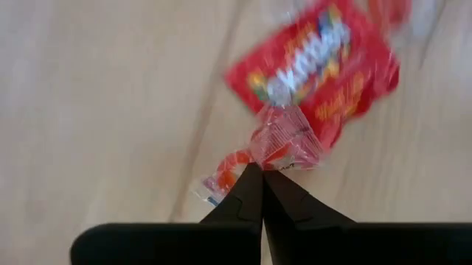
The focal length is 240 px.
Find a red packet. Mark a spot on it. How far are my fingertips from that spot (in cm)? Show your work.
Where the fingertips would meet: at (260, 176), depth ≈ 11.0 cm
Red packet: at (327, 61), depth ≈ 13.2 cm
Forward = object depth - fingertip depth = 13.2 - 11.0 = 2.2 cm
Right of the fingertips ≈ 3.9 cm
Down from the fingertips ≈ -6.0 cm
Distance = √(forward² + right² + down²) = √(2.2² + 3.9² + (-6.0)²) = 7.5 cm
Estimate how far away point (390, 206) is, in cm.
15.3
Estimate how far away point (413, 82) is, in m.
0.148
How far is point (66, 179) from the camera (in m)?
0.135
